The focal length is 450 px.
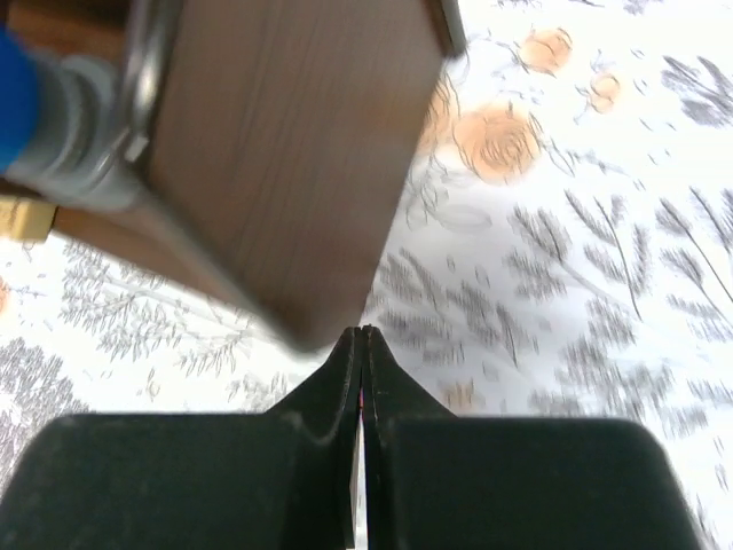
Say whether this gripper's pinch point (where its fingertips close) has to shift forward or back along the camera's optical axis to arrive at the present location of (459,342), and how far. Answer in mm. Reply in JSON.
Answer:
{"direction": "forward", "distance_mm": 28}

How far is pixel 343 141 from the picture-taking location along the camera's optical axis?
4.90 inches

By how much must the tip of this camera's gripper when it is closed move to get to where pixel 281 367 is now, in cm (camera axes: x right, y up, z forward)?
(-3.7, -1.9, 5.0)

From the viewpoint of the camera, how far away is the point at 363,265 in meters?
0.17

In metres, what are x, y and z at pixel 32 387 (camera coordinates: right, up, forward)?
(-0.181, -0.058, 0.241)

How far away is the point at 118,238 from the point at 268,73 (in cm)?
12.0

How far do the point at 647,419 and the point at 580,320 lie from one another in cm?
4.2

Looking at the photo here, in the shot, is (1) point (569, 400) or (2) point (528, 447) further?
(1) point (569, 400)

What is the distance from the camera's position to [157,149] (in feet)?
0.23

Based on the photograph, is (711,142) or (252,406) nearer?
(711,142)

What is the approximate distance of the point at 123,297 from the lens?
224mm

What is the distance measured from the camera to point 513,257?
0.17 metres

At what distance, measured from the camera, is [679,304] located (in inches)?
6.15

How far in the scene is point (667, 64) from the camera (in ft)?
0.52

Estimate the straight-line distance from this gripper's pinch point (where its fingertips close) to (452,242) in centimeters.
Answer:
5.7

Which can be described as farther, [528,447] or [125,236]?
[125,236]

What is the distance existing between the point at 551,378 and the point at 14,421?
0.28m

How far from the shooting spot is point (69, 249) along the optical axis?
0.768ft

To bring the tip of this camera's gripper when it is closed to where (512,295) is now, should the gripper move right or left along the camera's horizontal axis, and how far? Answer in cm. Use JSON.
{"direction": "right", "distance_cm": 5.7}

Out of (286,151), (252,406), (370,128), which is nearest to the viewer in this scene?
(286,151)

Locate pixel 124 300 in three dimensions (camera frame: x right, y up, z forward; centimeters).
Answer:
(-12.1, -1.0, 22.4)

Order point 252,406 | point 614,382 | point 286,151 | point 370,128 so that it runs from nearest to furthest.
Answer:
point 286,151 → point 370,128 → point 614,382 → point 252,406

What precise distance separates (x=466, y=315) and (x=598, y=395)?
2.18 inches

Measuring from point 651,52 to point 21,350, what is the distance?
32.6 cm

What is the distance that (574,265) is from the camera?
0.544 feet

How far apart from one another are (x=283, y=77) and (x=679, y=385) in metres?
0.16

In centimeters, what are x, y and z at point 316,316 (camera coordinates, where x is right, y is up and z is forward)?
(-1.7, -1.2, 14.9)
